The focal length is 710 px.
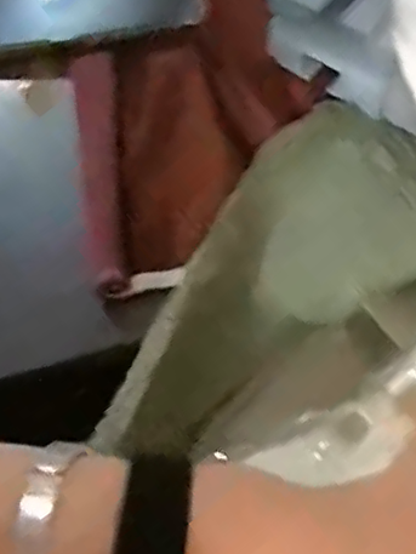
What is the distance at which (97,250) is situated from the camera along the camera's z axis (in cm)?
48.0

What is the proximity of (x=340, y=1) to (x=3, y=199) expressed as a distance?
238 millimetres

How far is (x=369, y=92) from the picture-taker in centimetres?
42.8

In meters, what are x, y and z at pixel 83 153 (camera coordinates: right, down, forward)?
(-0.080, -0.080, 0.457)

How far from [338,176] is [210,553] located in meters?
0.228

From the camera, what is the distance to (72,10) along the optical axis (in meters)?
0.479

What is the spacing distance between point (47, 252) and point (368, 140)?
0.718ft

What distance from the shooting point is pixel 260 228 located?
0.370 metres

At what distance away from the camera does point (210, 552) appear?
22.2cm

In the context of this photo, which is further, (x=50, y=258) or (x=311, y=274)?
(x=50, y=258)

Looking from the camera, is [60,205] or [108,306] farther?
[60,205]

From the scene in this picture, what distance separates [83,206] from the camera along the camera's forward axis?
1.536 feet

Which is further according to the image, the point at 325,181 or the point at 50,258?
the point at 50,258

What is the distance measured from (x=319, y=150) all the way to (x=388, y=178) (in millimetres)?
45

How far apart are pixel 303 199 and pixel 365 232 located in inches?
1.52

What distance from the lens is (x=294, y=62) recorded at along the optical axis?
1.408 feet

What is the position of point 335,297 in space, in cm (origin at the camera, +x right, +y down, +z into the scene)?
(6.7, 1.1, 37.6)

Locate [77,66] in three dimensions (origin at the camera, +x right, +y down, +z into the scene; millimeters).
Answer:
(-82, -132, 442)

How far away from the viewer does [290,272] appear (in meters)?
0.372

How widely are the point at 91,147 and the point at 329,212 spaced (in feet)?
0.545

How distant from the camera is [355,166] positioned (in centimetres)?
39.7
